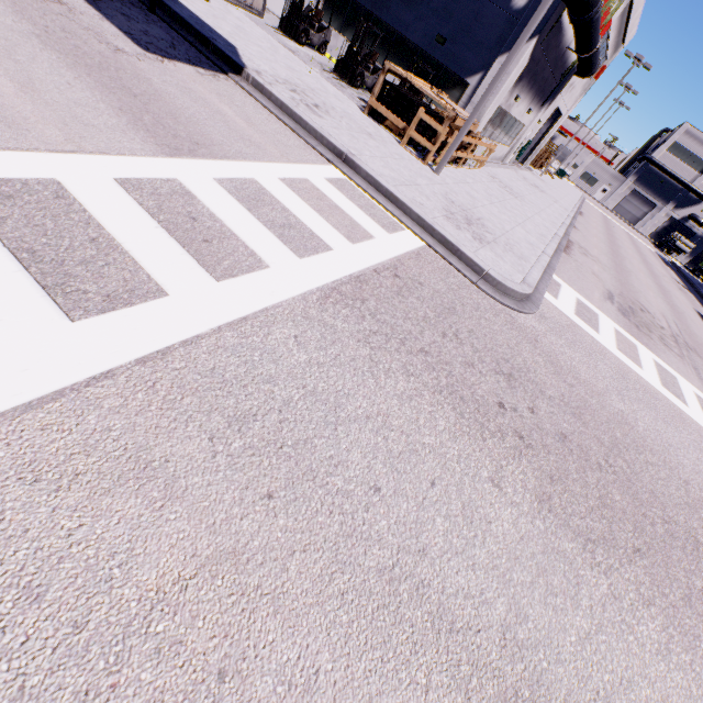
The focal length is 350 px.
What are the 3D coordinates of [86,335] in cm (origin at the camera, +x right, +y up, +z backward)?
(-207, 12, -275)

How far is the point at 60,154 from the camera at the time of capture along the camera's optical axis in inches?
156

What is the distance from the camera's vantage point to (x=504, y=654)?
269 cm

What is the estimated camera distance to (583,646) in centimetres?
306

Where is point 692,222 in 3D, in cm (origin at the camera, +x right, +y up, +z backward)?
(5949, 2251, -6131)

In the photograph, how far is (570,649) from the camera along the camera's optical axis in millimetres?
2980

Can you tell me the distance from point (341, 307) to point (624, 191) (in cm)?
8318

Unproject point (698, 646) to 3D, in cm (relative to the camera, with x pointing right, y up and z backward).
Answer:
(366, -312, -371)

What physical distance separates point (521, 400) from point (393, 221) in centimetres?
458

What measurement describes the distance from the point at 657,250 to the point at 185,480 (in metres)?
72.0

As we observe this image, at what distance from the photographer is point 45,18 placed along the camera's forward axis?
19.7 feet

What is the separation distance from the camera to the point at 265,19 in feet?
54.9

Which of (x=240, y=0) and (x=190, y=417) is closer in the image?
(x=190, y=417)

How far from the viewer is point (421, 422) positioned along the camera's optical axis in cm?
392

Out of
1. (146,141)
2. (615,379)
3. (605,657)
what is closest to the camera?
(605,657)

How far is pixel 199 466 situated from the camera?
8.27ft

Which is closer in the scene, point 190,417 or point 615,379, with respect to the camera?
point 190,417

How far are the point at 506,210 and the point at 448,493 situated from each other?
43.1 ft

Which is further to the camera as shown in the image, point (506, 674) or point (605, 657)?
point (605, 657)

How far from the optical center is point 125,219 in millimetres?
3785

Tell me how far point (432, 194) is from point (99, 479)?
9742 millimetres

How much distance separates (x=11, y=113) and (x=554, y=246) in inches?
579

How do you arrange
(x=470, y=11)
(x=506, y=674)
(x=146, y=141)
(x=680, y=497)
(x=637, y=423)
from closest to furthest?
(x=506, y=674)
(x=146, y=141)
(x=680, y=497)
(x=637, y=423)
(x=470, y=11)
